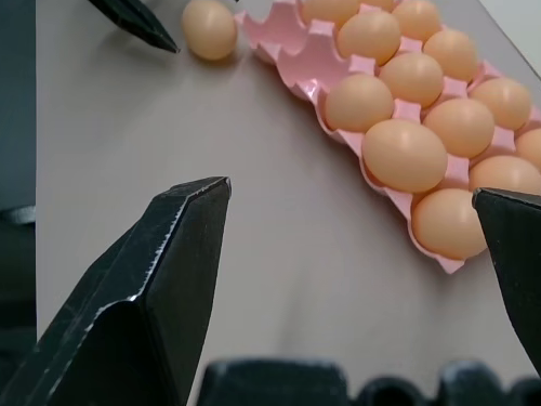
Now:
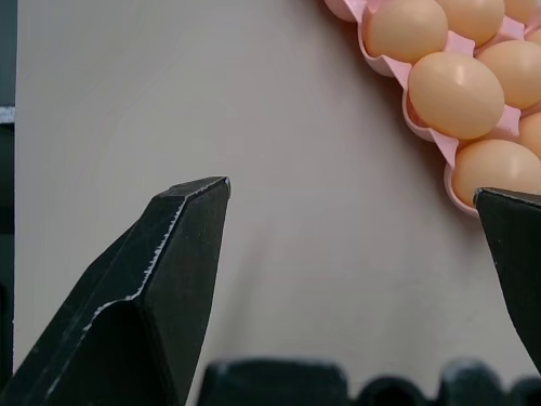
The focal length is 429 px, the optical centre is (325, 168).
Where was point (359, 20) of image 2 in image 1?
[315, 102]
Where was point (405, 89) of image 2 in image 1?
[360, 156]
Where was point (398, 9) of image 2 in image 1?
[346, 88]
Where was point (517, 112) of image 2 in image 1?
[465, 161]
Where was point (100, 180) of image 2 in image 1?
hidden
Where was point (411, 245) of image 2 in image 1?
[385, 294]
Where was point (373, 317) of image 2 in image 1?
[354, 365]
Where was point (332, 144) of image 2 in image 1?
[306, 211]
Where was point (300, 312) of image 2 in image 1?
hidden
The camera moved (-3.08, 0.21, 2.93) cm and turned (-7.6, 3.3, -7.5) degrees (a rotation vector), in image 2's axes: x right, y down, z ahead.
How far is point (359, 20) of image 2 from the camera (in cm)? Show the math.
Same point in image 1: (315, 102)
Lens distortion: small
With the camera's turn undone = (315, 102) rotated by (7.6, -3.3, 7.5) degrees = (302, 40)
Shift in x = 302 - 359 = -57 px
Pixels from centre = 302 - 325 = -23 px
Depth = (focal length · move right - pixels from centre · move ahead) / shift = (429 · (-3.08) - (-23) · 2.93) / (-57) = (-1321.32 - (-67.39)) / (-57) = -1253.93 / (-57) = 22.0 cm
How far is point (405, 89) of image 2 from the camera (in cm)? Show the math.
Same point in image 1: (360, 156)
Lens distortion: small
With the camera's turn undone = (360, 156) rotated by (7.6, -3.3, 7.5) degrees = (341, 102)
Shift in x = 341 - 405 = -64 px
Pixels from centre = 341 - 325 = 16 px
Depth = (focal length · move right - pixels from centre · move ahead) / shift = (429 · (-3.08) - 16 · 2.93) / (-64) = (-1321.32 - 46.88) / (-64) = -1368.2 / (-64) = 21.4 cm
